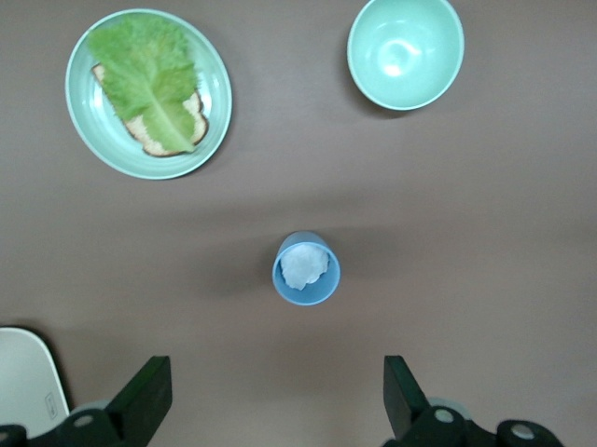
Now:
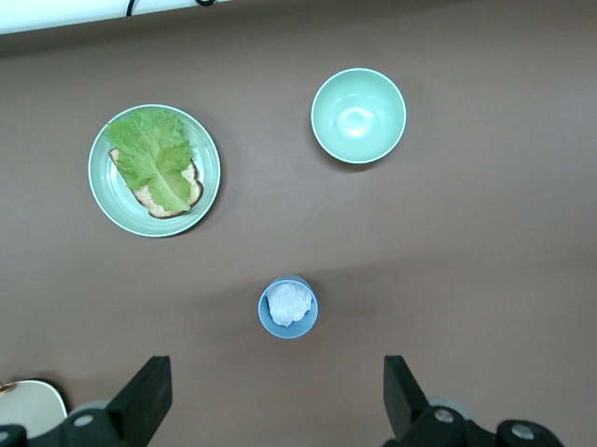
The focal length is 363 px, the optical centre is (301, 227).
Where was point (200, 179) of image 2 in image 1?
[205, 112]
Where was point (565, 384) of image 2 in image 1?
[569, 355]
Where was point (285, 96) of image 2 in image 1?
[315, 15]
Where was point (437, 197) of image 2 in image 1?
[476, 156]
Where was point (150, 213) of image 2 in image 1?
[145, 150]
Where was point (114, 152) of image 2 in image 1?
[98, 69]
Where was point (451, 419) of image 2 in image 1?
on the gripper
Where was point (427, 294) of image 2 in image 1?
[449, 261]
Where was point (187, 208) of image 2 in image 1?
[190, 147]
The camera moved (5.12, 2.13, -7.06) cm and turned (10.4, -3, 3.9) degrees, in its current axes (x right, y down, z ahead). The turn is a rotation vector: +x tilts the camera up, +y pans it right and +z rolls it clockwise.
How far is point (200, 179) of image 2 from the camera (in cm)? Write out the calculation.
Same point in image 1: (205, 112)
Lens distortion: small
Corrected for the turn = (205, 112) rotated by (-10.4, 3, -3.9) degrees = (223, 188)
Shift in x = 223 - 200 = 23 px
Pixels from centre = 223 - 301 = -78 px
Depth = (focal length · move right - pixels from centre · move ahead) / shift = (363 · 5.12 - (-78) · (-7.06)) / 23 = (1858.56 - 550.68) / 23 = 1307.88 / 23 = 56.9 cm
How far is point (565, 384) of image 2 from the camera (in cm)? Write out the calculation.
Same point in image 1: (569, 355)
Lens distortion: small
Corrected for the turn = (569, 355) rotated by (-10.4, 3, -3.9) degrees = (636, 420)
Shift in x = 636 - 565 = 71 px
Pixels from centre = 636 - 301 = 335 px
Depth = (focal length · move right - pixels from centre · move ahead) / shift = (363 · 5.12 - 335 · (-7.06)) / 71 = (1858.56 - (-2365.1)) / 71 = 4223.66 / 71 = 59.5 cm
